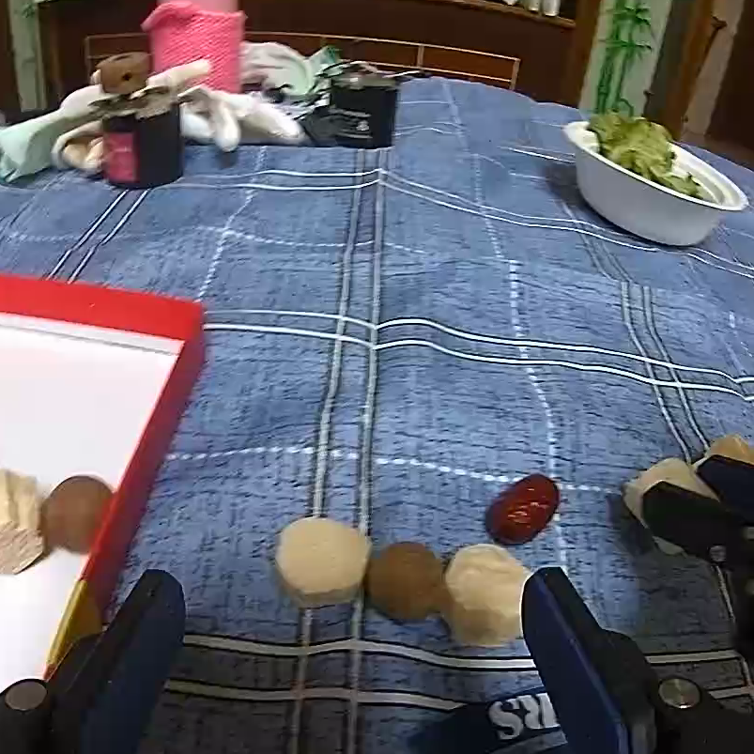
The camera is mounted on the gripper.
Q: Taking the black box @ (361, 114) as the reference, is the pale chunk closer or farther from the camera's point of view?
A: closer
Q: Moving the dark jar toward the pink-sleeved bottle: up or down, as seen in the picture?
A: up
Q: Pretend the robot grabs the dark jar and brings it to the brown round fruit @ (405, 579). Does the gripper carry it left or right in the frame?
A: right
Q: If the robot picked up the pale chunk, would it need to carry it left or right to reach the red tray @ (155, 446)?
A: left
